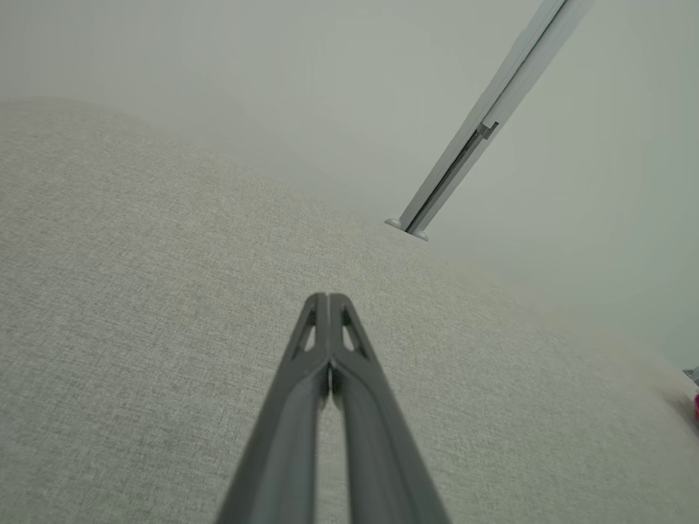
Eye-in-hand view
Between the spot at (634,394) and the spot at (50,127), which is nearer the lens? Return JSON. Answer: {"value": "spot at (50,127)"}
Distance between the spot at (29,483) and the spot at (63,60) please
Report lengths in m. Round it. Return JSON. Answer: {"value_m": 0.81}
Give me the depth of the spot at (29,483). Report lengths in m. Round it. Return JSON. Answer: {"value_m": 0.13}
